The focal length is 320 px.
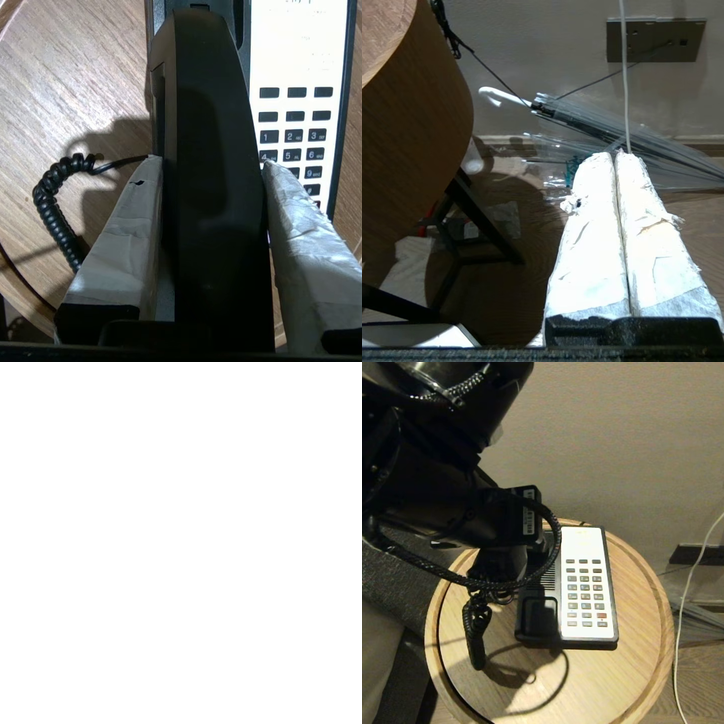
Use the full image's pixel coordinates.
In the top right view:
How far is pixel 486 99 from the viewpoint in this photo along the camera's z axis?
2.577 feet

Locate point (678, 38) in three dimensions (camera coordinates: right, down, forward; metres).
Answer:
(0.248, -0.262, 0.569)

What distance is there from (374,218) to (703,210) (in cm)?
69.7

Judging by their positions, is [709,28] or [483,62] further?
[483,62]

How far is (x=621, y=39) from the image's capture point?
58.9 centimetres

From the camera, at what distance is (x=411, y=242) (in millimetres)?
879

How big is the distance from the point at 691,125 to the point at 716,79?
5.88 inches

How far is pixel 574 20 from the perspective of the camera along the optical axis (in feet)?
1.889

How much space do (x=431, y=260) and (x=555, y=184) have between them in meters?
0.361

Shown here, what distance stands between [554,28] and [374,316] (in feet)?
2.434

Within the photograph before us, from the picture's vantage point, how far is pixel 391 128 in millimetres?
296

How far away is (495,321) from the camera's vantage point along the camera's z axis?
29.00 inches

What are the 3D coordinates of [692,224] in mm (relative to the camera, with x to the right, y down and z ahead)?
(360, 105, 740)

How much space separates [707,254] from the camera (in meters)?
0.695

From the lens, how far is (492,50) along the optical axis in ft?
2.173

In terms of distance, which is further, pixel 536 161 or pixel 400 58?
pixel 536 161

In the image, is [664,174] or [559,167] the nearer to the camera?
[664,174]
